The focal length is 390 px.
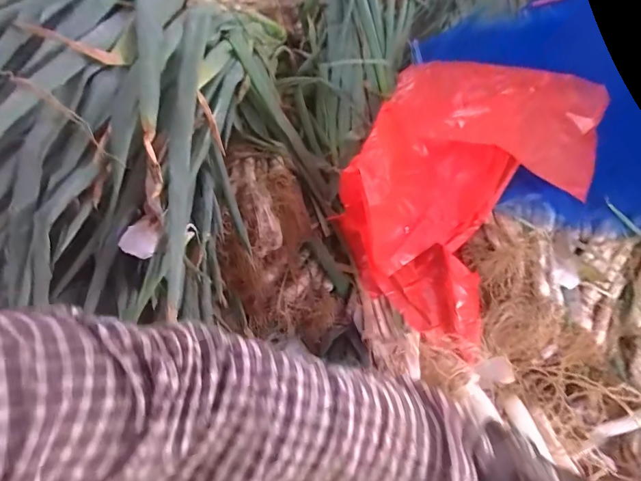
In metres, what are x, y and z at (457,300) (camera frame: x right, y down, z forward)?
(0.232, 0.101, 0.664)

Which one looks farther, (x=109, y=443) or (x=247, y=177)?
(x=247, y=177)

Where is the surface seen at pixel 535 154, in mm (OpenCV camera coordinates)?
(380, -151, 692)

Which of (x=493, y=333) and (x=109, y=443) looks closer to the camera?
(x=109, y=443)

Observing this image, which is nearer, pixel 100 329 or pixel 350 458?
pixel 100 329

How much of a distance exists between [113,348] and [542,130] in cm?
75.4

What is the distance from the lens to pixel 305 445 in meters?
0.193

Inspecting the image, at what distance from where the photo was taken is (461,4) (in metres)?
1.015

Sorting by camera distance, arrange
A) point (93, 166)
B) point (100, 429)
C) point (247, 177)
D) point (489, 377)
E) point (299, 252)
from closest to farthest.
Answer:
1. point (100, 429)
2. point (489, 377)
3. point (93, 166)
4. point (247, 177)
5. point (299, 252)

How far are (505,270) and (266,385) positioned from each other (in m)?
0.548

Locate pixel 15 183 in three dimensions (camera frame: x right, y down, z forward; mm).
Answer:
(-316, -59, 406)

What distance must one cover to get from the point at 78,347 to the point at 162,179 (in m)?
0.337

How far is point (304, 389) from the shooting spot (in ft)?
0.677

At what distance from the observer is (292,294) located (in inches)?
27.13

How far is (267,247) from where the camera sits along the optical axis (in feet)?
2.079

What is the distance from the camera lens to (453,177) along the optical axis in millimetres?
739

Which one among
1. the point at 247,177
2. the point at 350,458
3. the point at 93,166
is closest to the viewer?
the point at 350,458

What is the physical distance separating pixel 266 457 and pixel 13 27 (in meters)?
0.530

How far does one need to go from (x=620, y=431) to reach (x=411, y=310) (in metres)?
0.396

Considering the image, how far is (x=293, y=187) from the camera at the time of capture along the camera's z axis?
0.636 meters

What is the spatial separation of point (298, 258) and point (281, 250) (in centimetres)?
5.0

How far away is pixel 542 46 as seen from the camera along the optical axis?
89.5 cm

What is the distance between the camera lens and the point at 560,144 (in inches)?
27.63
